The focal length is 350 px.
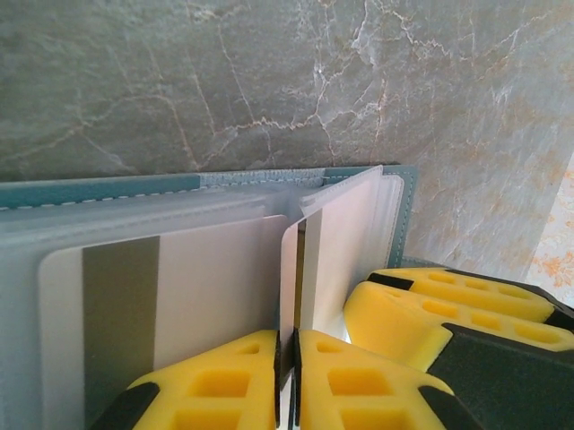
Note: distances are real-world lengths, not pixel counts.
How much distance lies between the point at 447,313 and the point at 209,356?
74mm

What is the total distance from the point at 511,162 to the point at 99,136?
0.286 meters

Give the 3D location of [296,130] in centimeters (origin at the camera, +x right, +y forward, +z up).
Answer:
(0.4, 9.6, 2.3)

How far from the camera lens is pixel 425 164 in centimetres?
15.8

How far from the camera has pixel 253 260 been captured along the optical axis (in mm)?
83

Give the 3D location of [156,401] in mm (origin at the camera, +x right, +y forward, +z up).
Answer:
(-21, 58, -31)

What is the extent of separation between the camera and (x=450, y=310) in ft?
0.350

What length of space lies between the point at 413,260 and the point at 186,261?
0.473ft

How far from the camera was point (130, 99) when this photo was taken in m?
0.064

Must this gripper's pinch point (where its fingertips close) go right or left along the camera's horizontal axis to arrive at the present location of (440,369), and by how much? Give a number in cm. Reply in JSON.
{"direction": "right", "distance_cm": 4.0}

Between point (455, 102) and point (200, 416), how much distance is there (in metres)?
0.162

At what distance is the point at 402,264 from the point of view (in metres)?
0.171

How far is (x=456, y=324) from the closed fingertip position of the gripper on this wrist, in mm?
47

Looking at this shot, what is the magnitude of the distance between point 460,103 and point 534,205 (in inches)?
11.44

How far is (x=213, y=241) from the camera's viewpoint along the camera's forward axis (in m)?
0.073

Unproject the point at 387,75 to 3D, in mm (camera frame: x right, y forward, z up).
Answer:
(35, 117, 47)

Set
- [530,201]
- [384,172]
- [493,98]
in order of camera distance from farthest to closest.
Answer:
1. [530,201]
2. [493,98]
3. [384,172]

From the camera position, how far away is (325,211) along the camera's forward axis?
9.7cm

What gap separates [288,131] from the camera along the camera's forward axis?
94 mm

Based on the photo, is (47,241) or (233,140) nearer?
(47,241)

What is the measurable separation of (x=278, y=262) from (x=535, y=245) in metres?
0.527

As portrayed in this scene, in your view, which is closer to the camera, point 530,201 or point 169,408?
point 169,408

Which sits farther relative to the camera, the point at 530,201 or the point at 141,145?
the point at 530,201

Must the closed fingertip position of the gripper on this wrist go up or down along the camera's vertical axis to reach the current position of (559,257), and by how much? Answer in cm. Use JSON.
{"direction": "down", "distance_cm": 2.7}

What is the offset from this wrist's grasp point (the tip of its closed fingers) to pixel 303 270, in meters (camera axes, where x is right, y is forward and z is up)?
(0.004, 0.001, 0.020)

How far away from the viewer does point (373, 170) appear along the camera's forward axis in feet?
0.406

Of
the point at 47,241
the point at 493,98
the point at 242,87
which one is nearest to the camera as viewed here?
the point at 47,241
